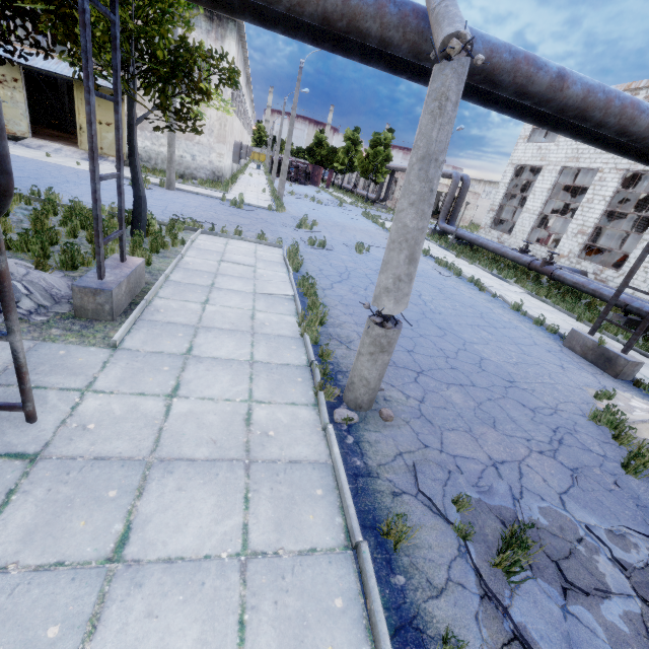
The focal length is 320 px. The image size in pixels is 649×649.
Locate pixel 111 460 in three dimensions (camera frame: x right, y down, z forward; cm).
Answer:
(-217, 139, 330)

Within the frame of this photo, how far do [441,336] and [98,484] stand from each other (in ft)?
24.6

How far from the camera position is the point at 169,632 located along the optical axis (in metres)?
2.28

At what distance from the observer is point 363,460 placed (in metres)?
4.07

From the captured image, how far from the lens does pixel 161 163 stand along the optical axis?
75.7 feet

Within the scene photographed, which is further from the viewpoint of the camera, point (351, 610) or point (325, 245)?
point (325, 245)

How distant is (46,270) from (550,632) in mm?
8954

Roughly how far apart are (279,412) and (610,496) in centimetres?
472

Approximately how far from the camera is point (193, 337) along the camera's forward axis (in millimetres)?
5652

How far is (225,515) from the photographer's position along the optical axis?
308 centimetres

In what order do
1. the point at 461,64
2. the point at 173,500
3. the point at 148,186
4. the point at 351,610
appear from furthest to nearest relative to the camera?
the point at 148,186 > the point at 461,64 > the point at 173,500 > the point at 351,610

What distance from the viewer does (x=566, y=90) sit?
511 centimetres

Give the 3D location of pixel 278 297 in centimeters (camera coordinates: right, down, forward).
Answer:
(-115, -67, 812)

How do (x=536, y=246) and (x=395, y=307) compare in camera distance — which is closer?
(x=395, y=307)

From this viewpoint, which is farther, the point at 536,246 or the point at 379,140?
the point at 379,140

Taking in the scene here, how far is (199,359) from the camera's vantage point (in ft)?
16.8

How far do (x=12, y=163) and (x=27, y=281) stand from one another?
1480 cm

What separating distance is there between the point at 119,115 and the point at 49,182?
1162cm

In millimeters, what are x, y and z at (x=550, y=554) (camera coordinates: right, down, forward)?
(2447, 2491, 3520)

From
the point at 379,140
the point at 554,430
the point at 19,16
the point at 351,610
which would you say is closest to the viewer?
the point at 351,610

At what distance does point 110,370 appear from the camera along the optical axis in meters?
4.45

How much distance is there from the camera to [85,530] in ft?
8.88

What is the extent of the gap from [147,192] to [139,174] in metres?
8.48
